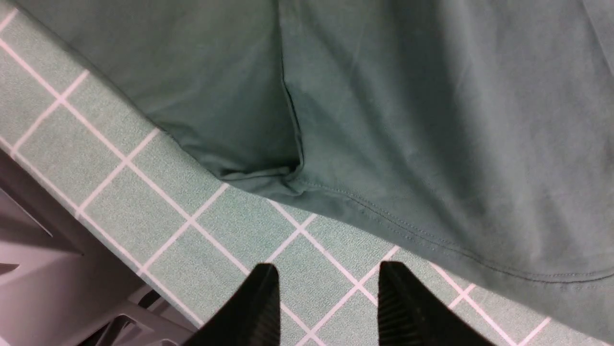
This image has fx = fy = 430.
Point [7, 49] appears at a camera distance of 0.234 metres.
Between point [447, 254] and point [455, 21], the distance is 0.131 metres.
Seen from the camera, point [589, 235] lies at a depth of 0.256 metres.
By my estimate, point [355, 127] is 0.245 metres from the camera.
Along the camera's viewing axis, point [98, 228] is 0.246 metres out.
